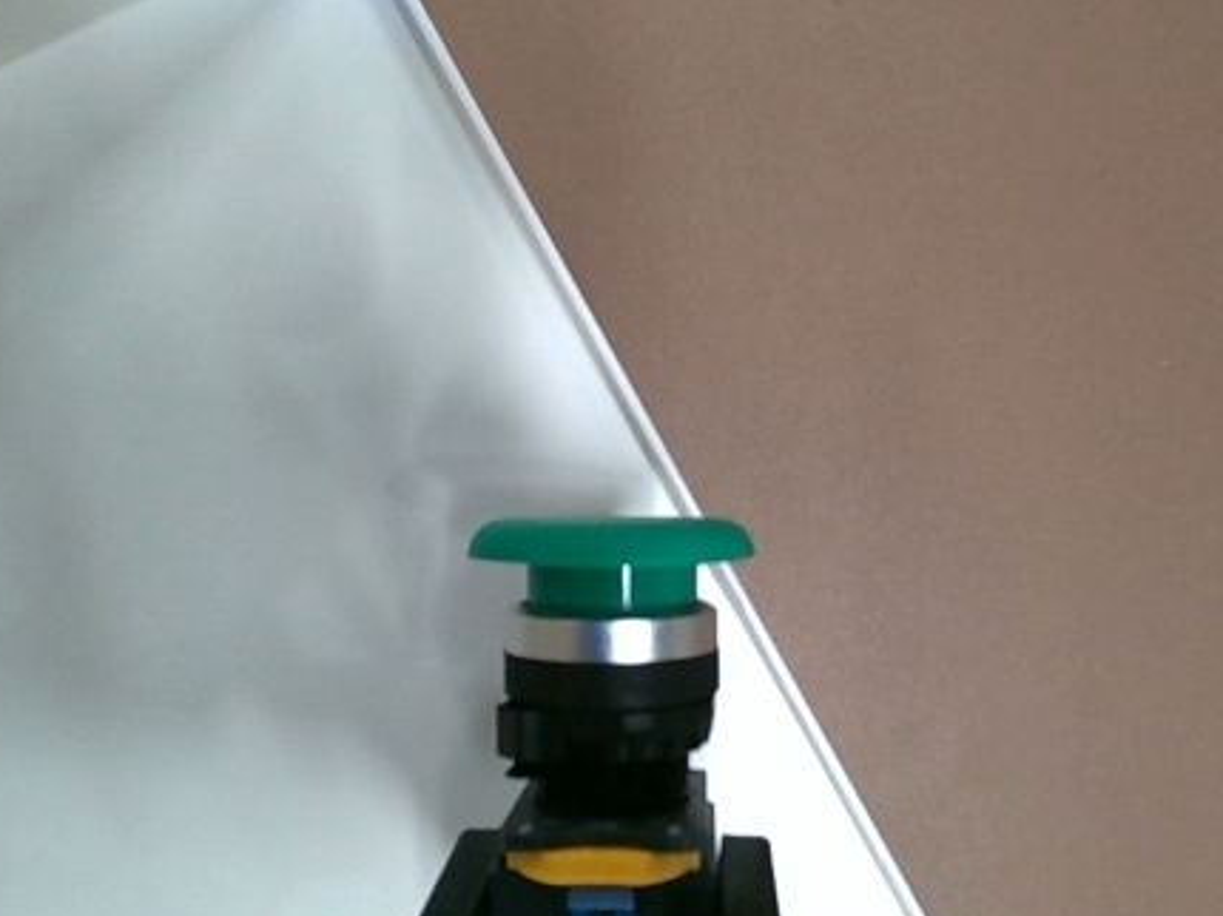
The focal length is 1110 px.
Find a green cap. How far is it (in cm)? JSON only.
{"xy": [593, 567], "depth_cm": 13.8}
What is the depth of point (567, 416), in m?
0.189
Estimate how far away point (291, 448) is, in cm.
18.4
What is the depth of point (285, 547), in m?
0.185
